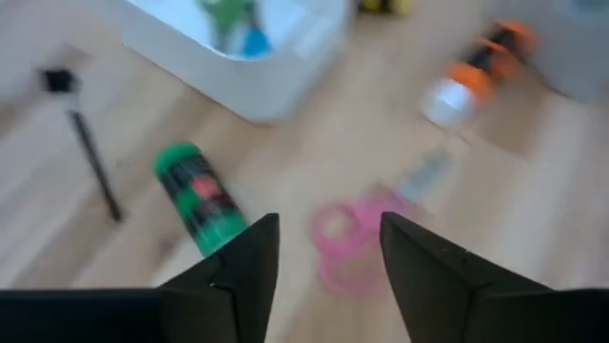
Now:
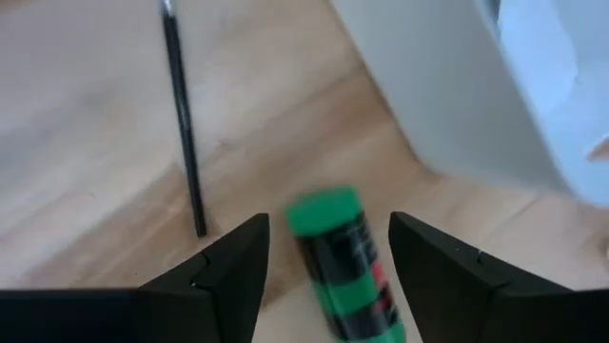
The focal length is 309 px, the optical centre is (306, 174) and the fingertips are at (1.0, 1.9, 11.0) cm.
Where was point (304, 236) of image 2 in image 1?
[162, 175]
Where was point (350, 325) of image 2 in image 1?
[194, 219]
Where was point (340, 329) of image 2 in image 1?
[191, 225]
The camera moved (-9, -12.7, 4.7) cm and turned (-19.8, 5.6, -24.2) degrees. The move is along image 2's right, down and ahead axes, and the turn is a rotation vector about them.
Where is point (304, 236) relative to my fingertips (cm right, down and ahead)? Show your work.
Match in image 1: (162, 175)
Lens distortion: small
With the camera's turn undone = (162, 175) rotated by (19.8, -5.6, 24.2) degrees = (146, -14)
Disparity in y = -14 − 236 = -250 px
Pixels from centre = -14 − 174 = -188 px
Depth = (focal length × move down − pixels from centre × move ahead) ÷ disparity = (309 × (-12.7) − (-188) × 4.7) ÷ (-250) = (-3924.3 − (-883.6)) ÷ (-250) = -3040.7 ÷ (-250) = 12.2 cm
Right of the camera = (x − centre x) × depth ÷ focal length = (304 − 306) × 12.2 ÷ 309 = -0.1 cm
Down from the camera = (y − centre y) × depth ÷ focal length = (236 − 174) × 12.2 ÷ 309 = 2.4 cm
From the fingertips = (right, down, depth) − fingertips = (-0.1, 2.4, 12.2) − (1.0, 1.9, 11.0) = (-1.1, 0.5, 1.2) cm
Between the fingers? maybe
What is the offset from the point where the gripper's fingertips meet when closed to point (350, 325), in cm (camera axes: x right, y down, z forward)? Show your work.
Match in image 1: (194, 219)
Lens distortion: small
With the camera's turn undone = (194, 219) rotated by (19.8, -5.6, 24.2) degrees = (168, 52)
Disparity in y = 52 − 325 = -273 px
Pixels from centre = 52 − 174 = -122 px
Depth = (focal length × move down − pixels from centre × move ahead) ÷ disparity = (309 × (-12.7) − (-122) × 4.7) ÷ (-273) = (-3924.3 − (-573.4)) ÷ (-273) = -3350.9 ÷ (-273) = 12.3 cm
Right of the camera = (x − centre x) × depth ÷ focal length = (350 − 306) × 12.3 ÷ 309 = 1.8 cm
Down from the camera = (y − centre y) × depth ÷ focal length = (325 − 174) × 12.3 ÷ 309 = 6.0 cm
From the fingertips = (right, down, depth) − fingertips = (1.8, 6.0, 12.3) − (1.0, 1.9, 11.0) = (0.8, 4.1, 1.3) cm
Between the fingers? no
